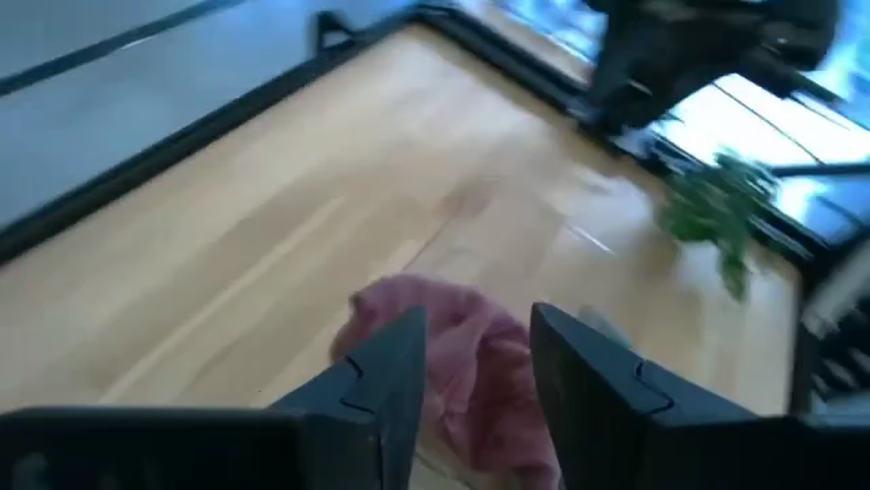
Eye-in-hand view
How much space is there between your fingertips and the red cap at (456,346)? In centimetres, please. Roughly is fine.
18
